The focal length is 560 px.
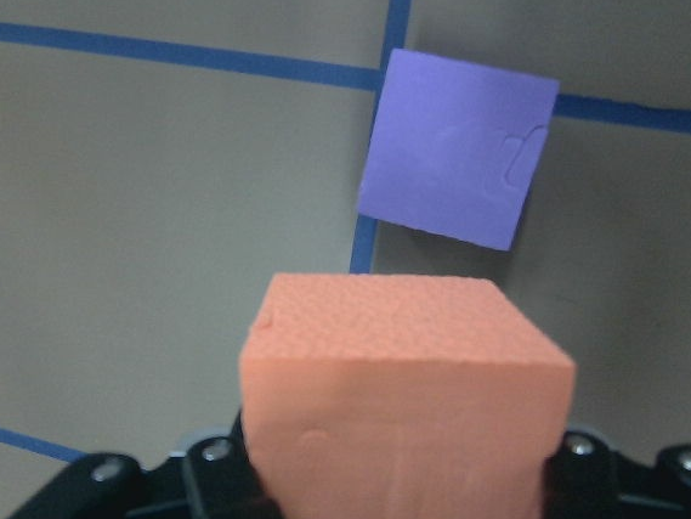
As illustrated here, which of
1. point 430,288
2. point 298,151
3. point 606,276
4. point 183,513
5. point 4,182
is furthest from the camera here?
point 4,182

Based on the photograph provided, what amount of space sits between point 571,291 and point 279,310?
0.182m

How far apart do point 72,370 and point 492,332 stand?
11.30 inches

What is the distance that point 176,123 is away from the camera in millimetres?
294

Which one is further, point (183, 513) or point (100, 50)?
point (100, 50)

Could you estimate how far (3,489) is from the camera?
0.359 meters

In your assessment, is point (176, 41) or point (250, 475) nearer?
point (250, 475)

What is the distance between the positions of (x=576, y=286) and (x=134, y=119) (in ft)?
0.786

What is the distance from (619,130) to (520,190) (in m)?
0.079

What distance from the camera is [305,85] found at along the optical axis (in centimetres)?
27.9

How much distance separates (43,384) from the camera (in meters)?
0.334

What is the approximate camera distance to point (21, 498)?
0.358 metres

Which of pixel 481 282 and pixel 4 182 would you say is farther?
pixel 4 182

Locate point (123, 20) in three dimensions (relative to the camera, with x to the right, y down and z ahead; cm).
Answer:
(-11.5, -12.4, 28.8)

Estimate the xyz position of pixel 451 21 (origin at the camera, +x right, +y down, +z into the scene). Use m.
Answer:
(0.048, -0.109, 0.258)

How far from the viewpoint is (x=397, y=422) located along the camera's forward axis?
0.109 m

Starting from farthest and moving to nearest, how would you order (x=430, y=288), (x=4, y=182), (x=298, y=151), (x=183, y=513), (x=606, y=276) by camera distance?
(x=4, y=182) → (x=298, y=151) → (x=606, y=276) → (x=430, y=288) → (x=183, y=513)

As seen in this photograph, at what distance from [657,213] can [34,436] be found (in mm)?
368

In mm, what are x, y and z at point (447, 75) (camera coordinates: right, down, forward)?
(38, -68, 208)

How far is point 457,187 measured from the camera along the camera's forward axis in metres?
0.211

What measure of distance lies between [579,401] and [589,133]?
5.02 inches

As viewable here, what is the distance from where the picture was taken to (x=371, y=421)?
0.109m

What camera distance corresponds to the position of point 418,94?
21.1 centimetres
